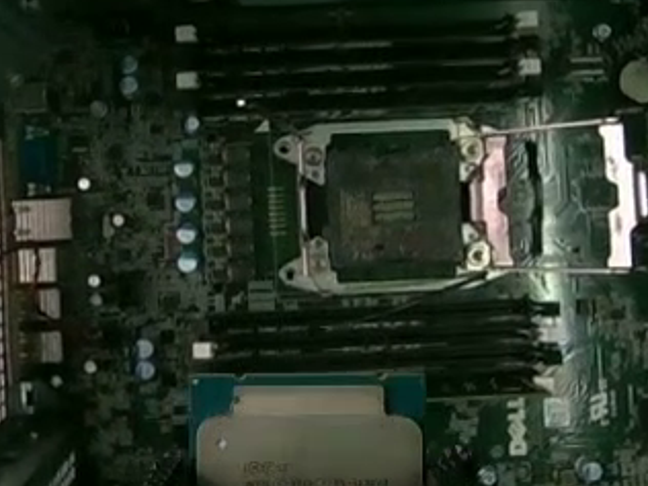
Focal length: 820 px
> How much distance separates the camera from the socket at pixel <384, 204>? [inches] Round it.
The depth of the socket at pixel <384, 204> is 14 in.
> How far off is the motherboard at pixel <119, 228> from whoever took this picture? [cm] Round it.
The distance between the lens and the motherboard at pixel <119, 228> is 36 cm.
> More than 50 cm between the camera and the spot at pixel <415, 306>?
Nope.
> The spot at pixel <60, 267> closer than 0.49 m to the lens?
Yep.
